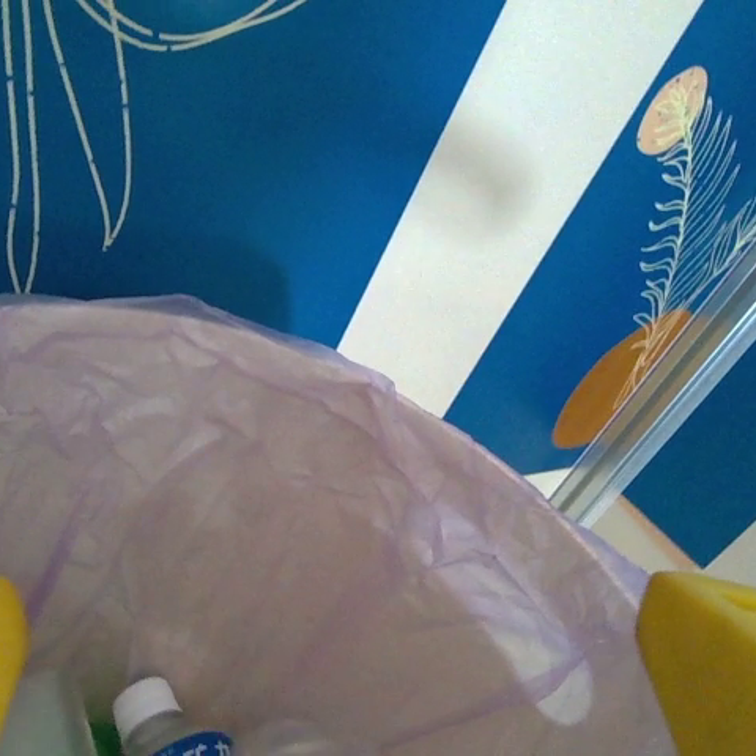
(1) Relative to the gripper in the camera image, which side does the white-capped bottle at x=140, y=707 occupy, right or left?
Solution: left
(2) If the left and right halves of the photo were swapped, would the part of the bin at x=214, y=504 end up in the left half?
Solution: no
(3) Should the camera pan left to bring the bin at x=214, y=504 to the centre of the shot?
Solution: yes
